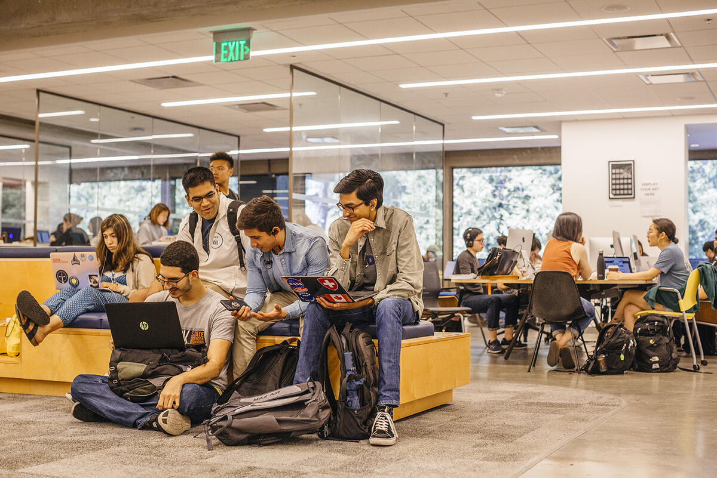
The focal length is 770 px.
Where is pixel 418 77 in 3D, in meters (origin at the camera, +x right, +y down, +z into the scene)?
(0.74, -2.00, 9.54)

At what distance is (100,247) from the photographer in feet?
16.8

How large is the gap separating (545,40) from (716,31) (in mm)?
1609

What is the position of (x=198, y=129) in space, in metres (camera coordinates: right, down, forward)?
(-2.83, -1.93, 13.65)

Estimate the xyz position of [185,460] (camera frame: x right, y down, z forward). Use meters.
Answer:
(-0.73, 0.94, 3.26)

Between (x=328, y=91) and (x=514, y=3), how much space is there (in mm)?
3503

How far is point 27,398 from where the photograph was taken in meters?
4.98

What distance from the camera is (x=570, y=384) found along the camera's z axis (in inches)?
224

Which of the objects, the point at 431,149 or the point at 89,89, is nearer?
the point at 89,89

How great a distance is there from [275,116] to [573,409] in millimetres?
8710

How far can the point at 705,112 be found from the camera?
11.4 meters

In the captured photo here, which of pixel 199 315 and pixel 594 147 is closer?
pixel 199 315

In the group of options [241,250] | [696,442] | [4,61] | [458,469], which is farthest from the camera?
[4,61]

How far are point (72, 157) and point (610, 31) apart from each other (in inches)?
312

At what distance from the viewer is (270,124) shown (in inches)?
517

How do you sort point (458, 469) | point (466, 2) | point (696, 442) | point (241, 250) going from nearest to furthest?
point (458, 469)
point (696, 442)
point (241, 250)
point (466, 2)

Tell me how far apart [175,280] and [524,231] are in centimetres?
589

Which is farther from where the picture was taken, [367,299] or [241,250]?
[241,250]

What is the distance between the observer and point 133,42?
802 centimetres

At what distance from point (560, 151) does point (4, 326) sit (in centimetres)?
1228

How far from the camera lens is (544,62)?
8.73 m

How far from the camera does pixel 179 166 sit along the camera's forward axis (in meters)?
13.4

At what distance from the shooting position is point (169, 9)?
692 cm
